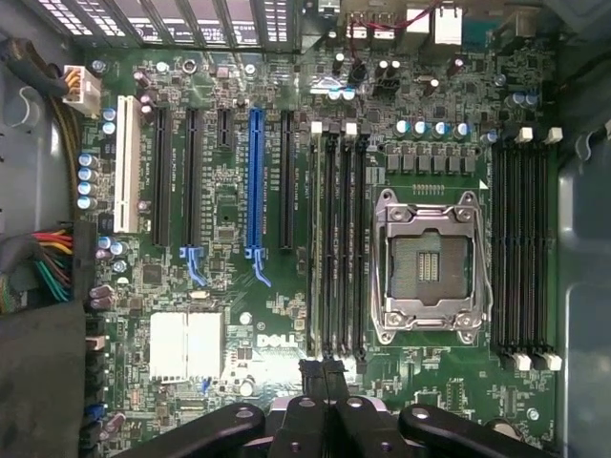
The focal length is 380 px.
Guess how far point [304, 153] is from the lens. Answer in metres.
0.254
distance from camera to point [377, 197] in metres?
0.255
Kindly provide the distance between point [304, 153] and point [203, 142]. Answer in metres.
0.068
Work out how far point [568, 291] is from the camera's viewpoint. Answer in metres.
0.251
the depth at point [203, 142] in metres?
0.252
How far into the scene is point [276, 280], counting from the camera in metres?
0.252
